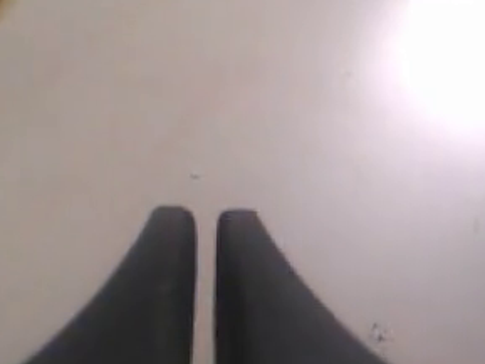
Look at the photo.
Question: I need to know if pixel column 354, row 273 is closer than 66cm to the camera.
Answer: yes

Question: Tell me how far into the scene pixel column 421, row 314 sits, measured from the camera. Report lengths in centimetres. No need to be exact.
Answer: 42cm

Question: What depth would a depth sensor at the camera report for pixel column 426, row 227 (centimetres)? No need to be exact.
Answer: 47cm

Question: How far is pixel column 126, row 279 from me, looking through this camera (centimetres)? No need to be exact.
Answer: 11cm

Question: Pixel column 403, row 210 — depth (centimetres)? No need to be exact.
Answer: 47cm

Question: Ranking pixel column 440, row 2 and pixel column 321, row 200 by distance from the camera, which comes out farther?
Answer: pixel column 440, row 2

Question: What's the distance between pixel column 354, row 273 and pixel column 440, row 2 (centimetres)? No need to be exact.
Answer: 35cm

Question: What distance separates pixel column 321, row 200 from pixel column 421, row 314 (centimetres)? No need to be exact.
Answer: 8cm

